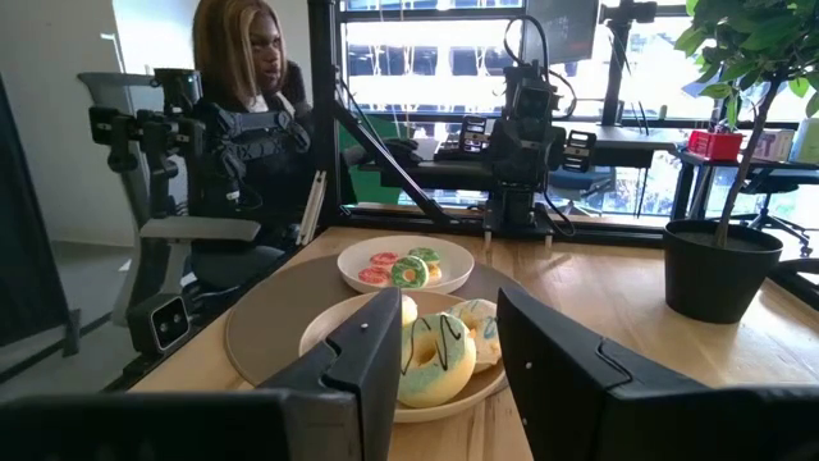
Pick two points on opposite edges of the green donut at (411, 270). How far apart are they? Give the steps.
Physical size ≈ 4.8 cm
Edge pixels: (392, 272), (428, 272)
Size in the image = 428 − 392 = 36 px
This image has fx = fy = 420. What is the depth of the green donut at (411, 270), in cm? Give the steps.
Distance = focal length × physical size ÷ size in the image = 420 × 4.8 ÷ 36 = 56.0 cm
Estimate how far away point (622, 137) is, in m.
1.10
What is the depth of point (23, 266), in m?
1.69
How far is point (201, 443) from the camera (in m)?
0.04
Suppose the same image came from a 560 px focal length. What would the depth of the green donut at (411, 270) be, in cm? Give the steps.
Distance = focal length × physical size ÷ size in the image = 560 × 4.8 ÷ 36 = 74.7 cm
